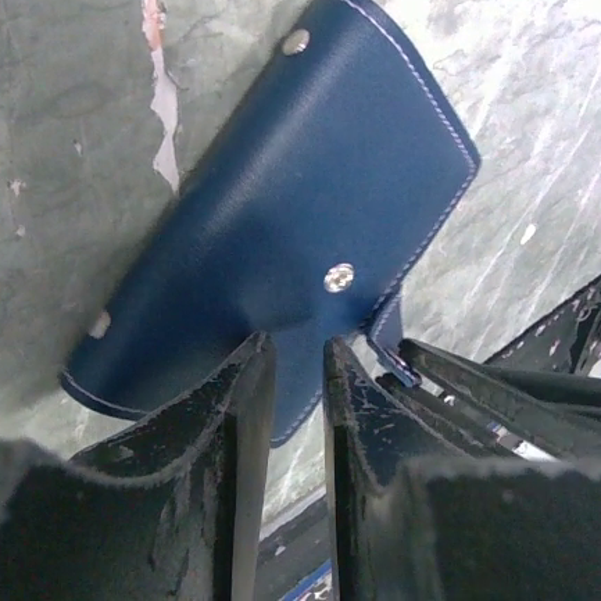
Question: lateral delta fingertips to the navy card holder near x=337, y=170
Report lengths in cm.
Answer: right by 1.0 centimetres

Question: Is the navy card holder still farther away than 1 centimetre along the line the tool tip is pointing?
(a) Yes
(b) No
Answer: a

